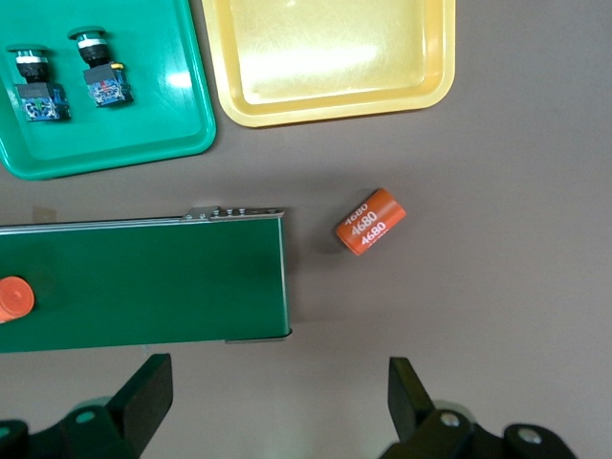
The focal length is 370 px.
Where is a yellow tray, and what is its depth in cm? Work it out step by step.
Pixel: (294, 61)
Opposite edges: (213, 63), (453, 63)
Size in the image = 453 - 213 = 240 px
Physical size ~ 26.6 cm
Distance = focal length * physical size / size in the image = 370 * 26.6 / 240 = 41.0 cm
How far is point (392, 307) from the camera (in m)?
0.523
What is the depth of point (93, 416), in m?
0.106
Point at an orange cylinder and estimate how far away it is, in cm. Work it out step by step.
Pixel: (379, 214)
Opposite edges: (345, 244), (394, 199)
Size in the image = sqrt((394 - 345)**2 + (244 - 199)**2) = 67 px
Physical size ~ 8.1 cm
Distance = focal length * physical size / size in the image = 370 * 8.1 / 67 = 44.7 cm
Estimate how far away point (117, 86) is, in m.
0.403
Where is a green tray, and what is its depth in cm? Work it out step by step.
Pixel: (173, 279)
Opposite edges: (31, 284), (284, 271)
Size in the image = sqrt((284 - 31)**2 + (284 - 271)**2) = 253 px
Physical size ~ 28.9 cm
Distance = focal length * physical size / size in the image = 370 * 28.9 / 253 = 42.3 cm
